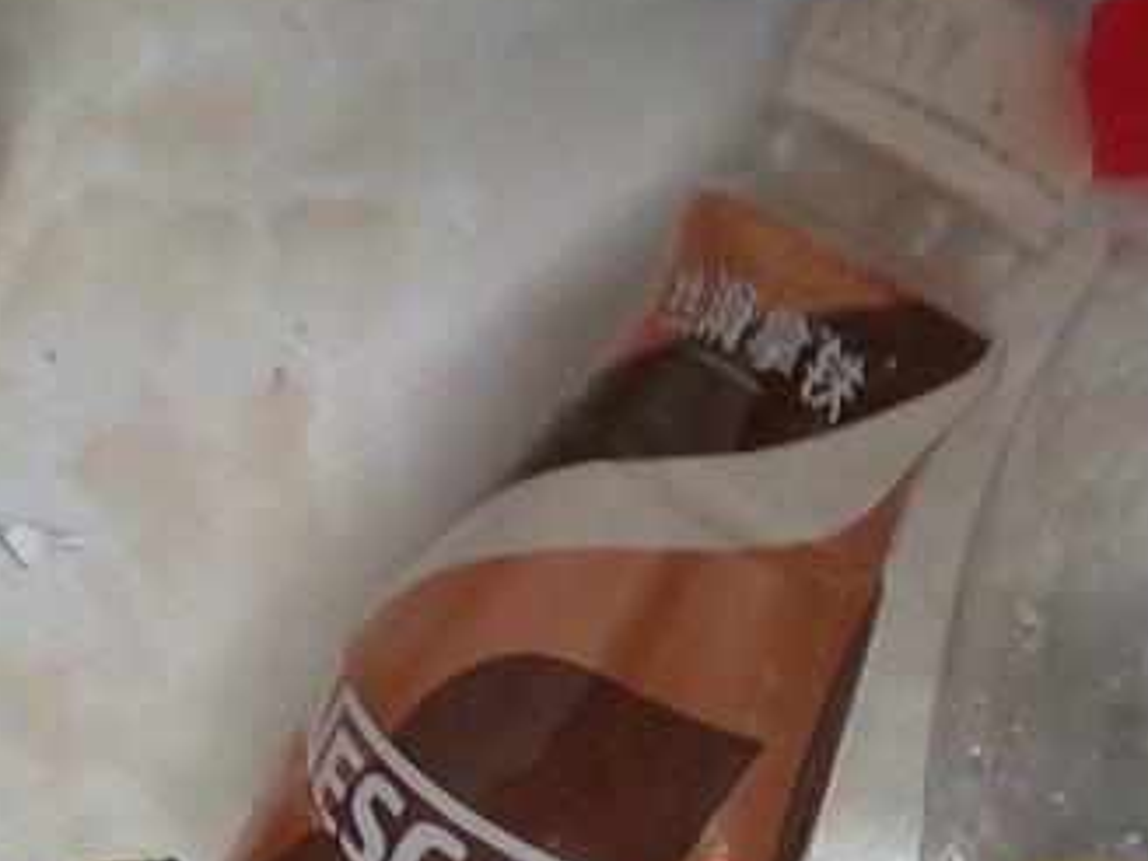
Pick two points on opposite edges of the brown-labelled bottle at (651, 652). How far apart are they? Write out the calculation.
Actual size ≈ 4.6 cm
Endpoints: (443, 536), (834, 755)
Size in pixels = √((834 − 443)² + (755 − 536)²) = 448 px
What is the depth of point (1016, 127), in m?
0.128
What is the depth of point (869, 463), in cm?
13.4
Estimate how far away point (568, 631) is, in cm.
13.1
